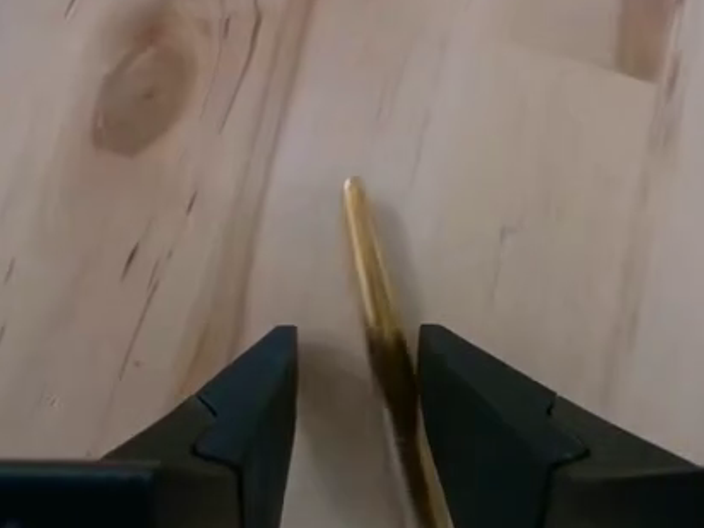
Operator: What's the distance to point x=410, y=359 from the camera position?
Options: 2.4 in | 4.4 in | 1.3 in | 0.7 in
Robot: 4.4 in
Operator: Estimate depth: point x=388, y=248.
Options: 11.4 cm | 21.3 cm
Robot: 11.4 cm
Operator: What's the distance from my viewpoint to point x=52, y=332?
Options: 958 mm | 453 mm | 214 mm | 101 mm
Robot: 101 mm
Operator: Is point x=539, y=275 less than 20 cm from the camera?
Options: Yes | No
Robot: Yes
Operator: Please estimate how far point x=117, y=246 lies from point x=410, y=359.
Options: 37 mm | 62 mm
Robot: 62 mm
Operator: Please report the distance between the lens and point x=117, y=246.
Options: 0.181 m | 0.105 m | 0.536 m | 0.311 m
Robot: 0.105 m
